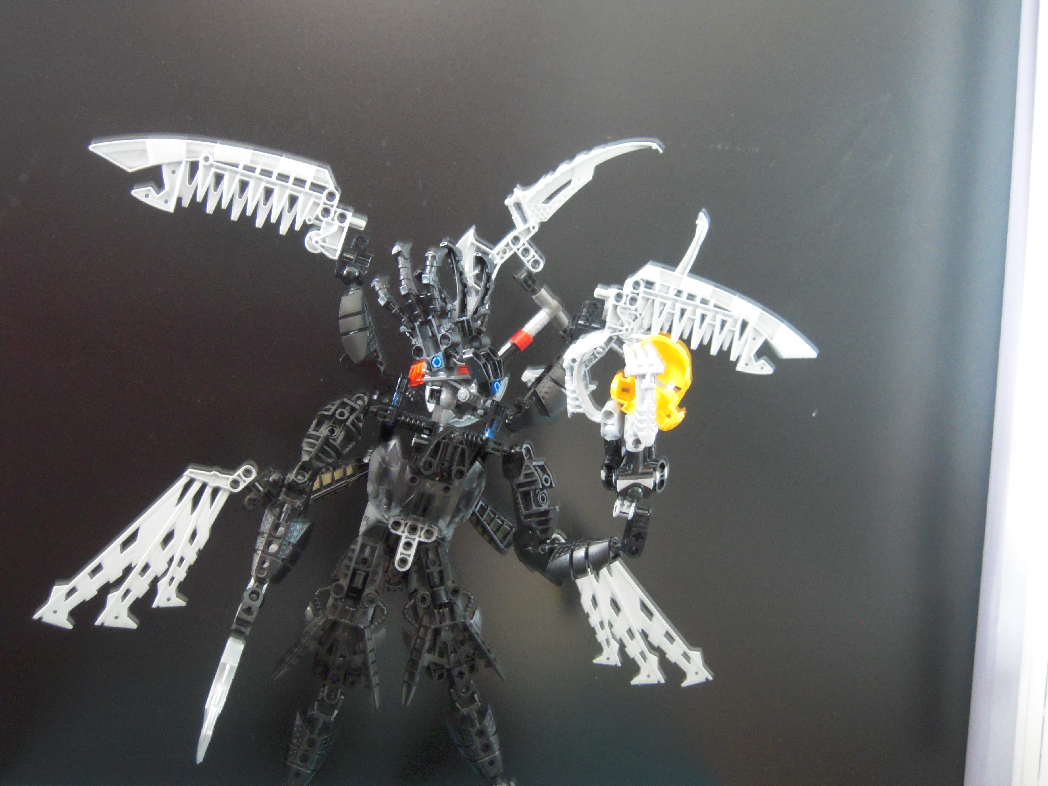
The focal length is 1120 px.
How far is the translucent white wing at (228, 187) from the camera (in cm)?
53.2
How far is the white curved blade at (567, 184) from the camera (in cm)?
56.5
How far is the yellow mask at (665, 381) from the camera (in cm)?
57.8
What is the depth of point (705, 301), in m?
0.57
